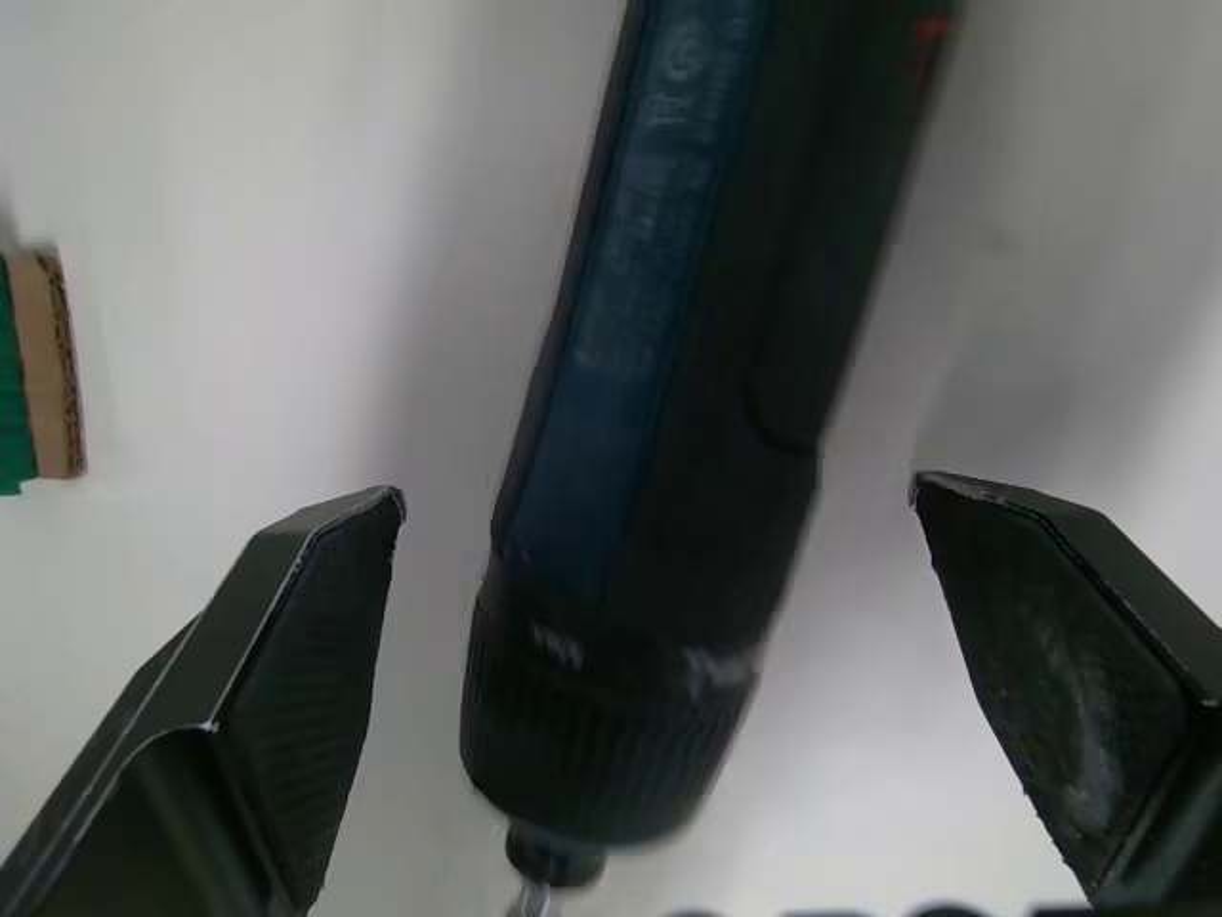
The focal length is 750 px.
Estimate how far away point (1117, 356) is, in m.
0.100
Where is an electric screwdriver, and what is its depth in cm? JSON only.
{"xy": [757, 132], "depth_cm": 7.7}
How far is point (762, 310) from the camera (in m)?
0.081
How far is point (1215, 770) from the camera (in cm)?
5.6
